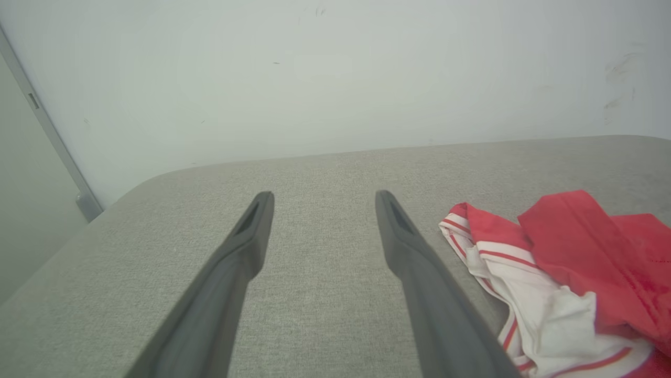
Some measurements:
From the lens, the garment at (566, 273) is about 18.3cm away.
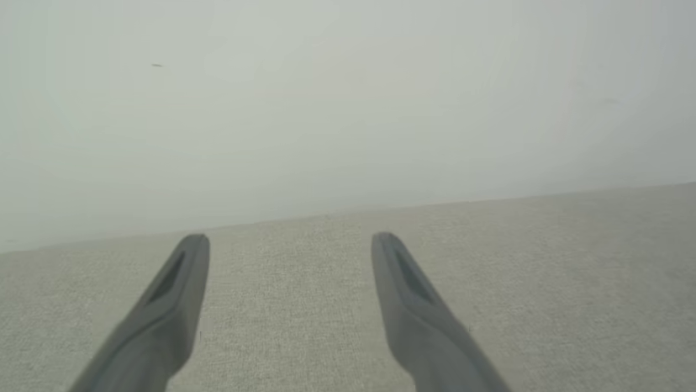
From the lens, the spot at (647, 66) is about 63.9cm away.
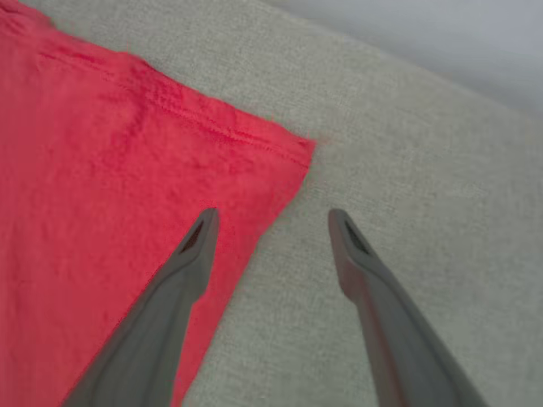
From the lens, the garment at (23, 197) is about 16.0cm away.
